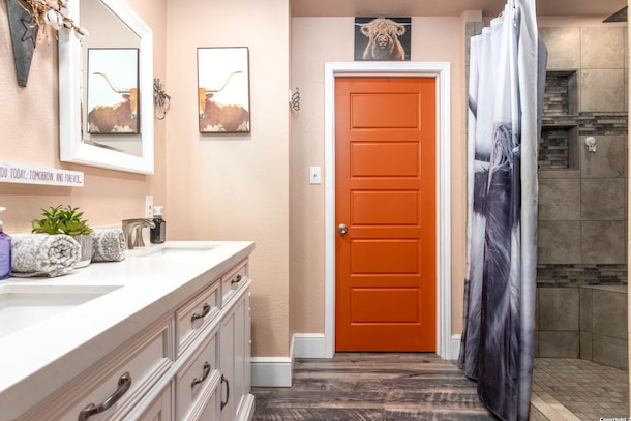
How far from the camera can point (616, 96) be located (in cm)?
235

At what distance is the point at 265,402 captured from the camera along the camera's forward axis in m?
1.86

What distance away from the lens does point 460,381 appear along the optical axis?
2108mm

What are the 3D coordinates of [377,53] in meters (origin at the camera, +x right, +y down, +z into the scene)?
(0.42, -1.07, 2.39)

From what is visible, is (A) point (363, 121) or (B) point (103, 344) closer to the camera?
(B) point (103, 344)

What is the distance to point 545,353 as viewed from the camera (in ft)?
7.61

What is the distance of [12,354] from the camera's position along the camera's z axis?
0.42 metres

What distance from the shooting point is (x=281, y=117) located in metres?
2.00

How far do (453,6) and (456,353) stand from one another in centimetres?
228

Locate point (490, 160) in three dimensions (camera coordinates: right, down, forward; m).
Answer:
(0.89, -0.25, 1.79)

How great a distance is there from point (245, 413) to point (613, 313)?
2304 mm

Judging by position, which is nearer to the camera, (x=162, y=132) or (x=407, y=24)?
(x=162, y=132)

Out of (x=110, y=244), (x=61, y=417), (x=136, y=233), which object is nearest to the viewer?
(x=61, y=417)

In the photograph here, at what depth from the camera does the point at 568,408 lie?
1581 mm

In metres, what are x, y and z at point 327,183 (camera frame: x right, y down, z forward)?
(0.08, -0.18, 2.40)

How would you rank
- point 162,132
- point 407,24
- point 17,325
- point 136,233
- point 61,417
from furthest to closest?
point 407,24, point 162,132, point 136,233, point 17,325, point 61,417

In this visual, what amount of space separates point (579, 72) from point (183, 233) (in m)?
2.75

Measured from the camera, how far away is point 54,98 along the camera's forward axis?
116 centimetres

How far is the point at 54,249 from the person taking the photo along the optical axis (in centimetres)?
88

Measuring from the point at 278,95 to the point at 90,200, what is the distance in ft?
3.66

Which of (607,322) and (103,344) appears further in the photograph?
(607,322)

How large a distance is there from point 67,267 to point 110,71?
2.92 ft

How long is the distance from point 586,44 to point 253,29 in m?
2.18
